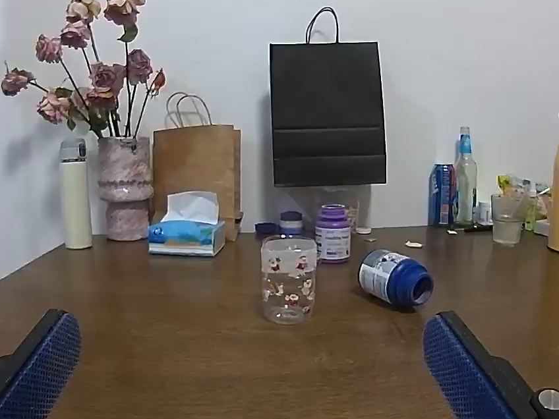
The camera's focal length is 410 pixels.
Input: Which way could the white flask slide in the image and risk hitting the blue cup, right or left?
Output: right
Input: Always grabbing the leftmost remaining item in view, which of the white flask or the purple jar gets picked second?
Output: the purple jar
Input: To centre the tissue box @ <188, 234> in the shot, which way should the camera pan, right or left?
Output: left
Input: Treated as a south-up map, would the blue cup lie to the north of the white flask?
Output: yes
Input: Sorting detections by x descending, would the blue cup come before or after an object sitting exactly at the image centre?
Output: before
